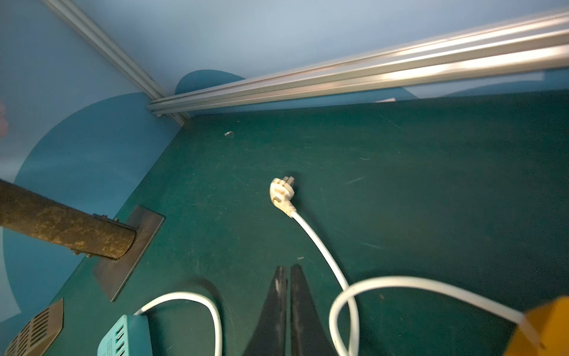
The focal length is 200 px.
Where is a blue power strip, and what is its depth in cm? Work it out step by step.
Location: (125, 340)
Opposite edges: (105, 335), (149, 335)
Apparent size = 149 - 105 = 44 px
Real size ≈ 5.6 cm
Distance = focal length × real size / apparent size = 200 × 5.6 / 44 = 25.5 cm
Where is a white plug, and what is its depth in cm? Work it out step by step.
Location: (281, 192)
Opposite edges: (270, 198), (292, 196)
Apparent size = √((292 - 270)² + (198 - 196)²) = 22 px
Real size ≈ 3.2 cm
Distance = focal length × real size / apparent size = 200 × 3.2 / 22 = 29.1 cm
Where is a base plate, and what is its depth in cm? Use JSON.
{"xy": [111, 271], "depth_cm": 39.4}
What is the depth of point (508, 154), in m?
0.196
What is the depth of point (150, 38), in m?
0.459
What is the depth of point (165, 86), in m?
0.593
